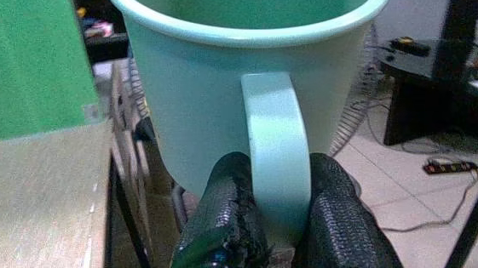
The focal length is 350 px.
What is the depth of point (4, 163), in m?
0.401
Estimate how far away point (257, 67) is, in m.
0.082
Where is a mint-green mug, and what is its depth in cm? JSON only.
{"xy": [248, 51], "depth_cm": 7.9}
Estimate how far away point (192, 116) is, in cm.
10.3
